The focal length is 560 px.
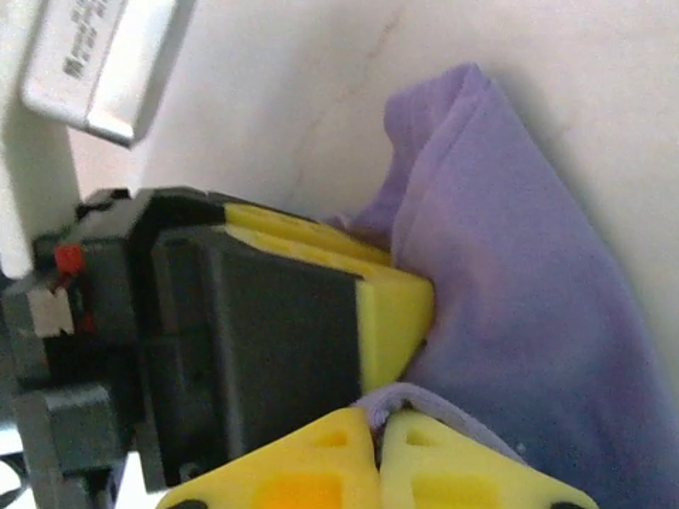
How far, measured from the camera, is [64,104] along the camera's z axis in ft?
0.38

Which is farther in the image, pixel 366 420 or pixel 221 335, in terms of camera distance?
pixel 221 335

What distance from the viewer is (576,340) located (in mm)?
145

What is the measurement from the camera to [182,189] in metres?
0.17

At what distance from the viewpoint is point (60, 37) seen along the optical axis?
113 millimetres

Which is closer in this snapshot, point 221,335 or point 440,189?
point 221,335

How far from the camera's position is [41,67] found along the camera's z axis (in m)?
0.11

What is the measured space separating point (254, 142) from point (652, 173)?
0.14m

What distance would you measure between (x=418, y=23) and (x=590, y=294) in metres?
0.09

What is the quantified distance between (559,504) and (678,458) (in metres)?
0.10

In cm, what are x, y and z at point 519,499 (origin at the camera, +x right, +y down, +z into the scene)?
(2.1, 2.8, 6.4)

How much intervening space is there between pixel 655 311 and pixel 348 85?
0.11 meters

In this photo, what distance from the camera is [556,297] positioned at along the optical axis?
0.14 metres

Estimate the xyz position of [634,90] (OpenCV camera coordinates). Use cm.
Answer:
(7.2, -4.0, 13.0)

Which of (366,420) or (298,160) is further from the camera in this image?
(298,160)

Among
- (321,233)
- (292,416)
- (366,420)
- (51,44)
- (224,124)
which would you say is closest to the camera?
(366,420)

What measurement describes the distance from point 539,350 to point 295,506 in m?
0.10

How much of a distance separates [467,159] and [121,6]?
0.09m

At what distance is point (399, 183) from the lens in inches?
6.90

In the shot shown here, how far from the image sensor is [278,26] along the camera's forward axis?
0.19 meters

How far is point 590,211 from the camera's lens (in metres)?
0.14

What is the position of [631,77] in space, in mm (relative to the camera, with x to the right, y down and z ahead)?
(71, -43, 129)

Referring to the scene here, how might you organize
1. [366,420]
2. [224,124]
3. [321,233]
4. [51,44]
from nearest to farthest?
[366,420]
[51,44]
[321,233]
[224,124]
